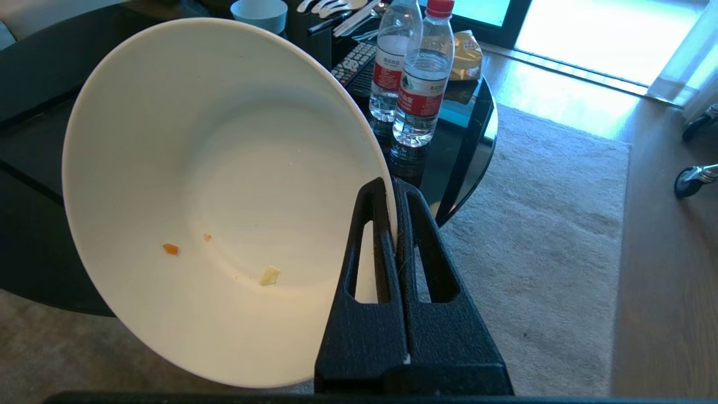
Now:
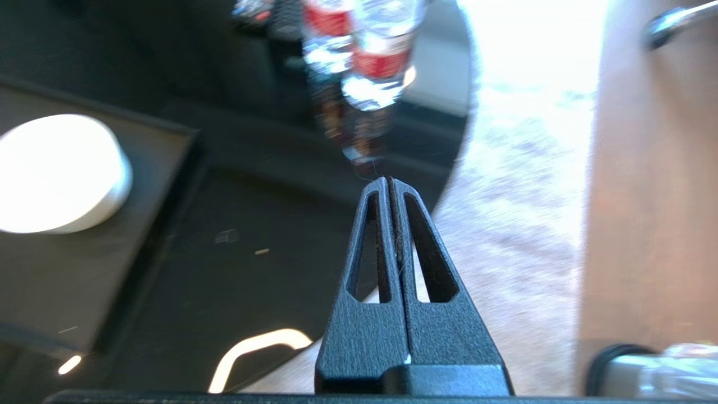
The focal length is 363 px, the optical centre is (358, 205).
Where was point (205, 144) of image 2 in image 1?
hidden
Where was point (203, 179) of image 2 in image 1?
hidden
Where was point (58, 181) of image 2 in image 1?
hidden
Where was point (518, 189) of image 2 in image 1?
[542, 290]
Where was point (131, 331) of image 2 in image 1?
hidden
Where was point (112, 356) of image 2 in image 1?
hidden
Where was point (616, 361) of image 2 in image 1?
out of view
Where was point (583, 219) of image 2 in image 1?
[611, 334]
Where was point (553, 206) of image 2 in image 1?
[578, 314]
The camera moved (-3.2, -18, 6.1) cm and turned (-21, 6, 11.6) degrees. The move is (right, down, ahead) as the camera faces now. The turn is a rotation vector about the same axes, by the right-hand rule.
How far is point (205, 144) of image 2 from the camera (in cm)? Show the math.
Match in image 1: hidden, so can't triangulate
Estimated depth ≈ 41.7 cm
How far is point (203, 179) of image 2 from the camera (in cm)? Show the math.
Match in image 1: hidden, so can't triangulate
Estimated depth ≈ 40.2 cm
